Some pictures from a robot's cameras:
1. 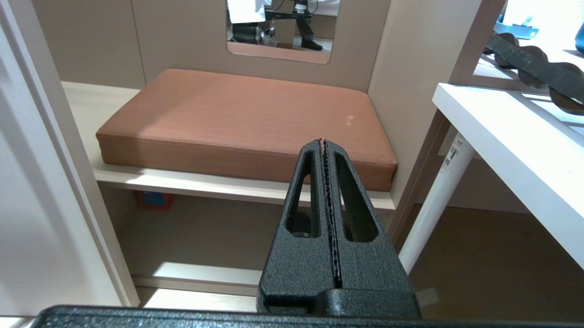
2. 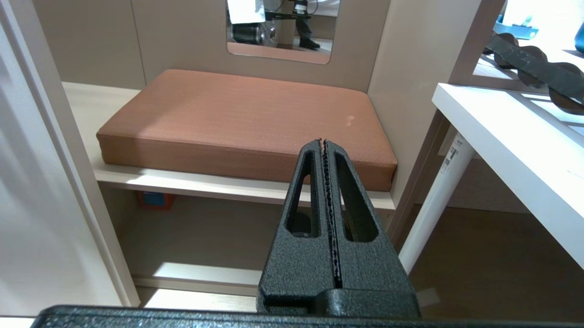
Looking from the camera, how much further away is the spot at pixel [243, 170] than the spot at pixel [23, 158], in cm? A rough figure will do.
18 centimetres.

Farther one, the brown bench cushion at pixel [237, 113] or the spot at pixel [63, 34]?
The spot at pixel [63, 34].

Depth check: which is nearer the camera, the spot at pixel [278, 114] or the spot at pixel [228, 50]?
The spot at pixel [278, 114].

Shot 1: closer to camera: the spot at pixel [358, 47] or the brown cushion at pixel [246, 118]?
The brown cushion at pixel [246, 118].

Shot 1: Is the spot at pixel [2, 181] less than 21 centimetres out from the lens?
No.

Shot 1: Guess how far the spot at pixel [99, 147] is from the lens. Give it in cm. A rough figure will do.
66 centimetres.

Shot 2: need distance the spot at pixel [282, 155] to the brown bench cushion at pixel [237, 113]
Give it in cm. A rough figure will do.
20 centimetres.

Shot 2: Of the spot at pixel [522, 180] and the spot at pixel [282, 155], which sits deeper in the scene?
The spot at pixel [282, 155].

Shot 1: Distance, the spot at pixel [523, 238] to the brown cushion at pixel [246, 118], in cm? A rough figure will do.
128 centimetres.

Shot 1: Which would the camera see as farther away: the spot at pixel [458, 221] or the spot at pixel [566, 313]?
The spot at pixel [458, 221].

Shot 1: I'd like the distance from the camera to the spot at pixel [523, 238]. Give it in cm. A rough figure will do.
123 centimetres.

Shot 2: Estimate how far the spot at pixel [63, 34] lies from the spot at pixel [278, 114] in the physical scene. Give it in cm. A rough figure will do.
76 centimetres.

